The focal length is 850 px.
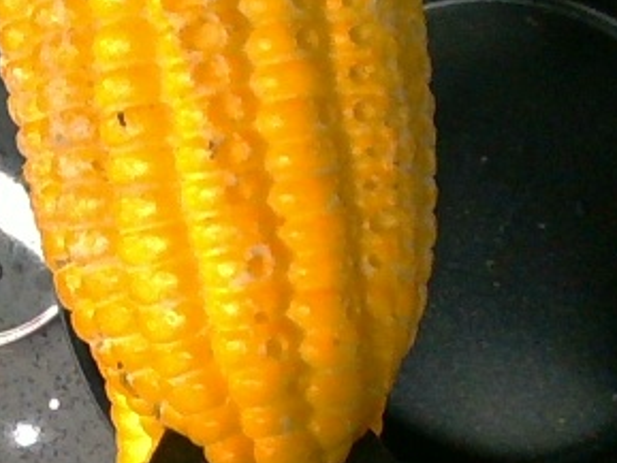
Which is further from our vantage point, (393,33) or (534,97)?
(534,97)

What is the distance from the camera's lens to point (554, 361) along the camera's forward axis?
244 mm

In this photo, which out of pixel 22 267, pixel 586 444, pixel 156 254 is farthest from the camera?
pixel 22 267

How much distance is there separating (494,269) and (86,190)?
7.36 inches

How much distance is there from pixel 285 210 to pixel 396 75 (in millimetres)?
19

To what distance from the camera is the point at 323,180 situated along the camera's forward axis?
8.4cm

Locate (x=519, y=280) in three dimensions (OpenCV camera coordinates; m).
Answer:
(0.058, 0.014, 0.251)

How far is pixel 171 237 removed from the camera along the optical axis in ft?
0.269

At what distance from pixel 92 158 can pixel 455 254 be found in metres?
0.188

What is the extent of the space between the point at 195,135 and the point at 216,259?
12 millimetres

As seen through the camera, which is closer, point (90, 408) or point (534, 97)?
point (534, 97)

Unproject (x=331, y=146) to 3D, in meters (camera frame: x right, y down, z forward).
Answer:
(0.002, -0.008, 0.085)

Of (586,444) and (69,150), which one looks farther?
(586,444)

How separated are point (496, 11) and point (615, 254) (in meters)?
0.079

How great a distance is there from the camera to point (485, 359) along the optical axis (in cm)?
25.2

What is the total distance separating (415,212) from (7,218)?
295mm

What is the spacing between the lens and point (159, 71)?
8.1 cm

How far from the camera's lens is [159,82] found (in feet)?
0.265

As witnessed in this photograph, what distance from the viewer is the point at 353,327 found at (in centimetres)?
8.6

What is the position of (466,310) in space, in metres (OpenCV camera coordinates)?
(0.045, 0.023, 0.256)

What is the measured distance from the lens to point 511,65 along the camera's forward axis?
0.260 metres

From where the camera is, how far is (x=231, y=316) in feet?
0.268

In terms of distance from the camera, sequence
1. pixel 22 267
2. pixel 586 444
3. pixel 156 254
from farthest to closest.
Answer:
pixel 22 267, pixel 586 444, pixel 156 254
